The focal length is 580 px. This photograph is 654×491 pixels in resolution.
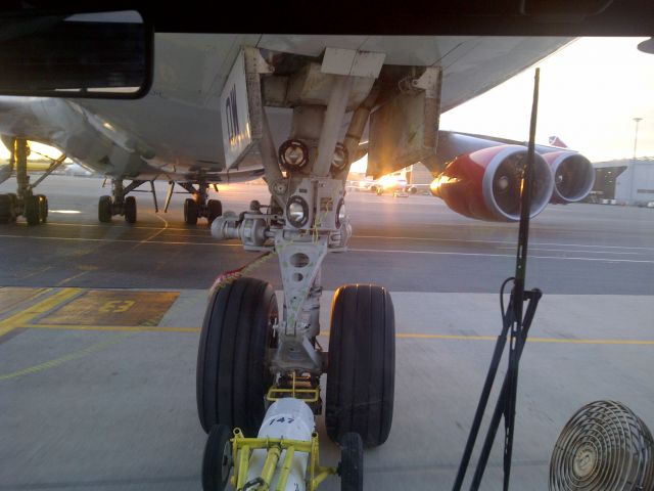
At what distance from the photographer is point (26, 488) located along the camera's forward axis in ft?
9.11

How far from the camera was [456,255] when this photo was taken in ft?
37.3

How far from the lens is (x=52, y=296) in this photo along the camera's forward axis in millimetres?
6672

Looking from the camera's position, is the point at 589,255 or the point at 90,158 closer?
the point at 90,158

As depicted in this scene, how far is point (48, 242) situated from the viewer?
10.7 metres

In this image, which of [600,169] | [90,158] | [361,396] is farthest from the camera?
[90,158]

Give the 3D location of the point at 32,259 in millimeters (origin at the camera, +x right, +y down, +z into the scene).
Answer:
(-4540, 212, 9000)

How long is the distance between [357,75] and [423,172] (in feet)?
31.7

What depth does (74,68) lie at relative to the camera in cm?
203

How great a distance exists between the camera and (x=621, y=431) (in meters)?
2.11

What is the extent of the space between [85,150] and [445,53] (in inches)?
325

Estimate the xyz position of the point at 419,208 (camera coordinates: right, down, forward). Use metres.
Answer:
(4.72, -1.90, 29.83)

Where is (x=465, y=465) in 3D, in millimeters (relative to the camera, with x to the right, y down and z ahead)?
(535, 852, 2260)

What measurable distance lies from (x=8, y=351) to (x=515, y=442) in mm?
3901

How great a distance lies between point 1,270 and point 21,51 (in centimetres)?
706

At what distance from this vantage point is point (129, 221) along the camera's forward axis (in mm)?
14859

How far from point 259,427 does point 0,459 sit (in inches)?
52.4

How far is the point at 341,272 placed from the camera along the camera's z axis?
8.80 meters

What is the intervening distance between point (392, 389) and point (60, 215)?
15969 millimetres

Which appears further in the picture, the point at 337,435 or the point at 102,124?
the point at 102,124

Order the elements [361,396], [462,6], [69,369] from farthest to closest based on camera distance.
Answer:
[69,369] → [361,396] → [462,6]

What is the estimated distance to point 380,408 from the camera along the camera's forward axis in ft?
10.2
